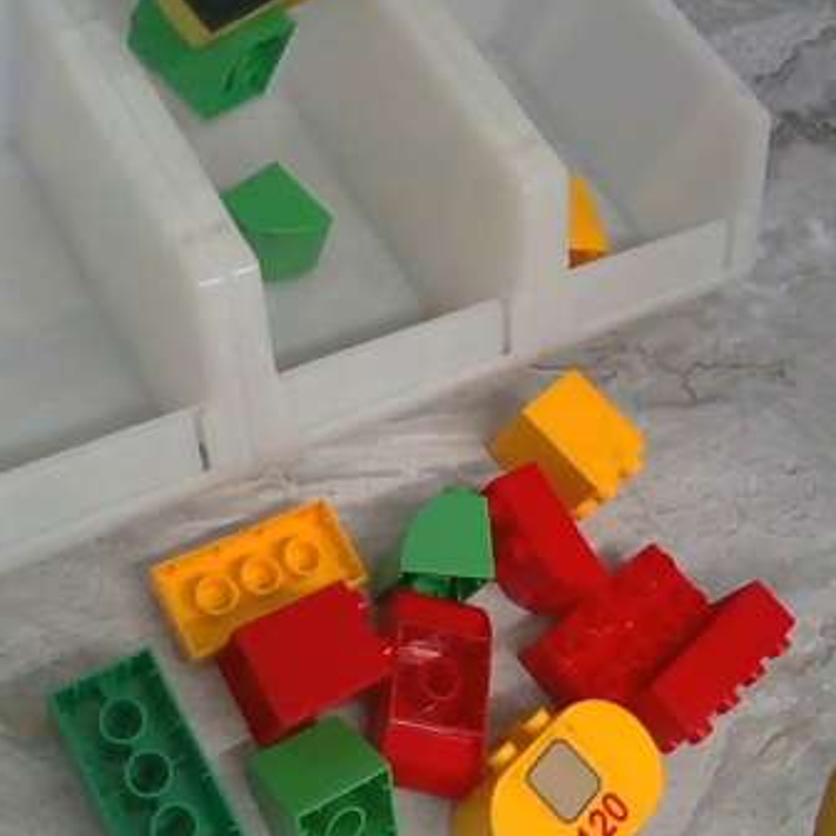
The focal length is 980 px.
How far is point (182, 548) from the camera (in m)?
0.32
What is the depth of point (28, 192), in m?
0.36
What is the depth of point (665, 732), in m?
0.31
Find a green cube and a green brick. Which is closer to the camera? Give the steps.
Green cube: pixel (225, 73), depth ~ 31.2 cm
Green brick: pixel (162, 807), depth ~ 26.0 cm
Depths: 26.0 < 31.2
Closer to the camera: green brick
